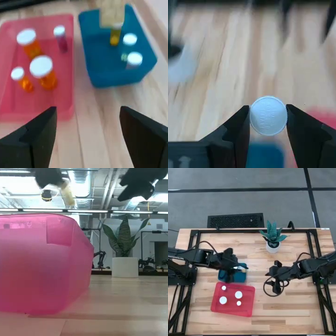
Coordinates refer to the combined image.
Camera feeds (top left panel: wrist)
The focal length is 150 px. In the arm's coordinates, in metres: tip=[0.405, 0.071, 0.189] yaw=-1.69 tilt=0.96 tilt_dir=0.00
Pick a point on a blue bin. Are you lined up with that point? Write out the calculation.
Blue bin: at (103, 55)
Spot straight below the gripper: (94, 155)
Offset right in the image ≈ 0.045 m
Offset up in the image ≈ 0.225 m
Image right, in the arm's axes = (cos(yaw), sin(yaw)) = (cos(-1.69), sin(-1.69)) = (-0.119, -0.993)
Image up, in the arm's axes = (-sin(yaw), cos(yaw)) = (0.993, -0.119)
Move = offset right × image right + offset up × image up = 0.045 × (-0.119, -0.993) + 0.225 × (0.993, -0.119) = (0.218, -0.071) m
Goal = tip + move = (0.405, 0.071) + (0.218, -0.071) = (0.623, 0.000) m
Distance to move = √(0.218² + (-0.071)²) = 0.229 m
Lined up (within 0.02 m)? 0.229 ≥ 0.02, so no
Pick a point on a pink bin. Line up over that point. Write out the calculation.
Pink bin: at (8, 88)
Spot straight below the gripper: (94, 155)
Offset right in the image ≈ -0.189 m
Offset up in the image ≈ 0.149 m
Image right, in the arm's axes = (cos(yaw), sin(yaw)) = (cos(-1.69), sin(-1.69)) = (-0.119, -0.993)
Image up, in the arm's axes = (-sin(yaw), cos(yaw)) = (0.993, -0.119)
Move = offset right × image right + offset up × image up = -0.189 × (-0.119, -0.993) + 0.149 × (0.993, -0.119) = (0.170, 0.170) m
Goal = tip + move = (0.405, 0.071) + (0.170, 0.170) = (0.575, 0.241) m
Distance to move = √(0.170² + 0.170²) = 0.240 m
Lined up to begin with (within 0.02 m)? 0.240 ≥ 0.02, so no
